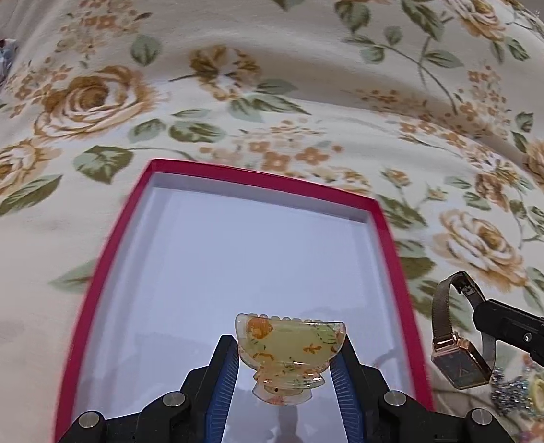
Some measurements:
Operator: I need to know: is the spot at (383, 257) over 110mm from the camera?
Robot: Yes.
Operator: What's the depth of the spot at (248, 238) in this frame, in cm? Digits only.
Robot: 23.7
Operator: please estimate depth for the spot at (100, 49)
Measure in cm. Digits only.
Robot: 31.9
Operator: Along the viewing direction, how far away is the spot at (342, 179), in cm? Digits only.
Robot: 32.1
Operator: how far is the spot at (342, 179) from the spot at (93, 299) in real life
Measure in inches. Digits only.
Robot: 10.5
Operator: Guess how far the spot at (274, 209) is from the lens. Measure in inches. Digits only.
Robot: 10.5
